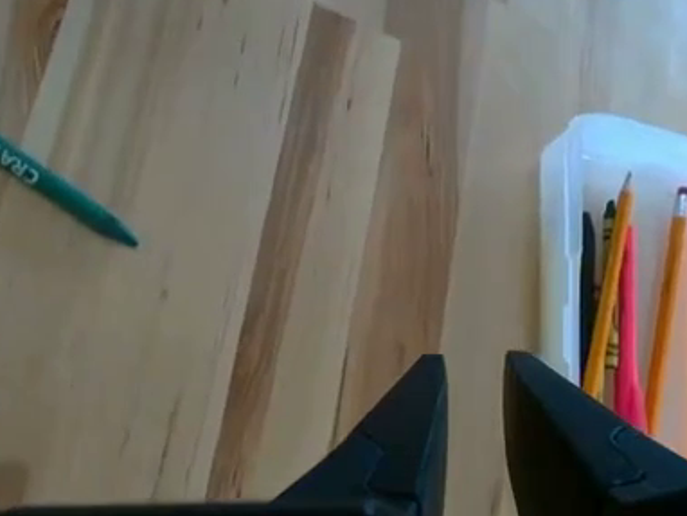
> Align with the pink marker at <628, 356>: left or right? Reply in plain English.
Right!
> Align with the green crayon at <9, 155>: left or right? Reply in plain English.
Left!
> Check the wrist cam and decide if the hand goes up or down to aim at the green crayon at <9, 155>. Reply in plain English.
In the picture, up.
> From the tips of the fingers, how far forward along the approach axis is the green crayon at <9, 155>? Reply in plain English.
Estimated 10.0cm.
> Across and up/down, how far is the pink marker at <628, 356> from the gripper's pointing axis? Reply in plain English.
Move 9.7cm to the right and 8.4cm down.
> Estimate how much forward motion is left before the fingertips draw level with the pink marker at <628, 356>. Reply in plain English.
16.2cm in the pointing direction.
